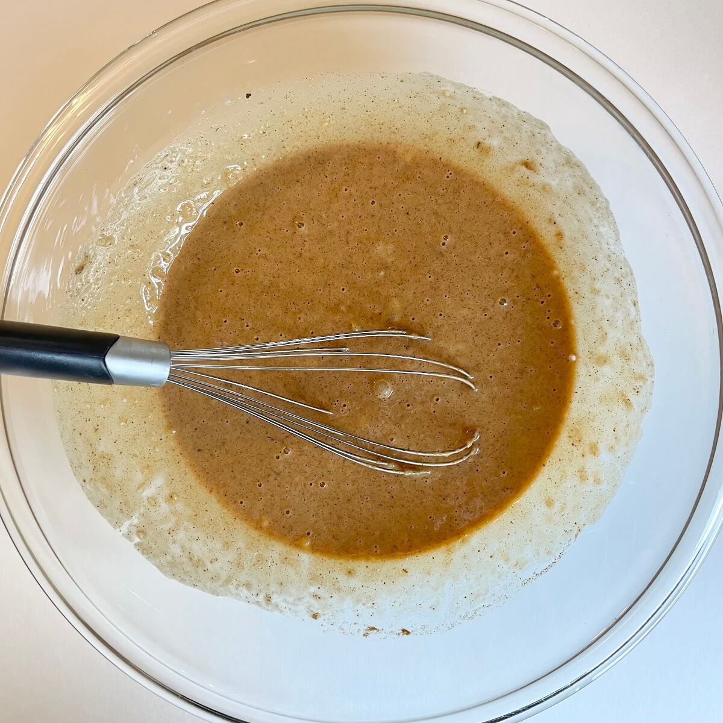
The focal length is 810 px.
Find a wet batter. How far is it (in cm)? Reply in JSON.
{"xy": [366, 282], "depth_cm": 30.9}
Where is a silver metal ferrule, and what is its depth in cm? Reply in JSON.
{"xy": [138, 362], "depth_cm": 24.7}
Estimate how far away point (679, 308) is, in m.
0.304
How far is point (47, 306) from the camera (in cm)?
31.1
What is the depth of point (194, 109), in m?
0.312
